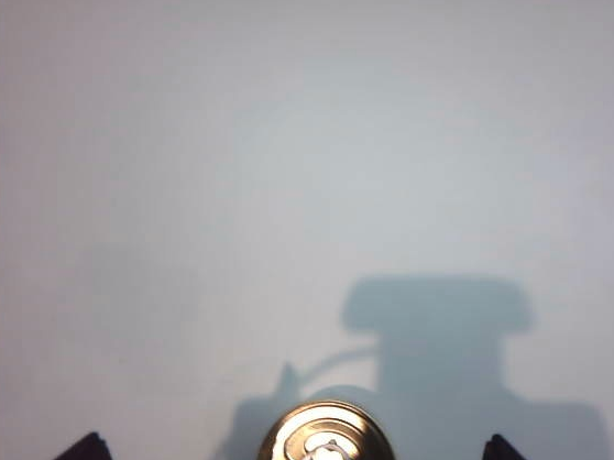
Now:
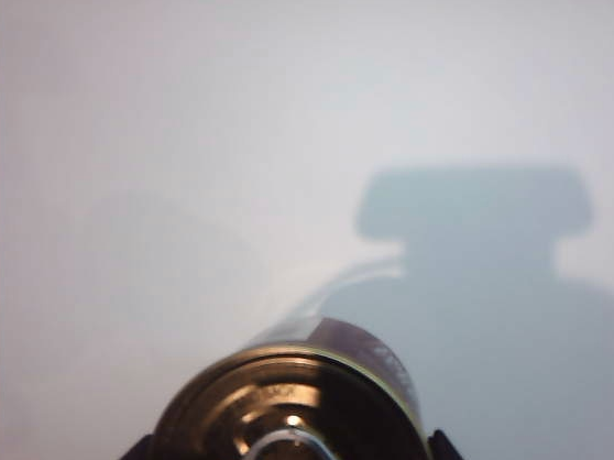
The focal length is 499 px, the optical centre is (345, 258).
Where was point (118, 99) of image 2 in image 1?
[77, 110]
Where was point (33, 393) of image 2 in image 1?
out of view
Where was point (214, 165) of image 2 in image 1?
[151, 162]
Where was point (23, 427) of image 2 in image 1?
out of view
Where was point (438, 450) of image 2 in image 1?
on the gripper
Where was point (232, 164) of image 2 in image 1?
[167, 161]
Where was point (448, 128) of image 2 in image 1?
[334, 139]
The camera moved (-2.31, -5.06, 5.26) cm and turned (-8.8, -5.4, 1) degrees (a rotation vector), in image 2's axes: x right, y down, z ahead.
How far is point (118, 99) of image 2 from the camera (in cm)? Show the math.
In image 1: (77, 110)
Lens distortion: small
With the camera's turn undone = (77, 110) rotated by (8.8, 5.4, -1) degrees = (118, 36)
Disparity in y = 36 - 99 = -63 px
Pixels from centre = 36 - 258 = -222 px
Depth = (focal length * move down - pixels from centre * move ahead) / disparity = (499 * (-5.06) - (-222) * 5.26) / (-63) = (-2524.94 - (-1167.72)) / (-63) = -1357.22 / (-63) = 21.5 cm
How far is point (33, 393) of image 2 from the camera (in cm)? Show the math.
In image 1: out of view, so can't triangulate
Estimated depth: about 21.9 cm
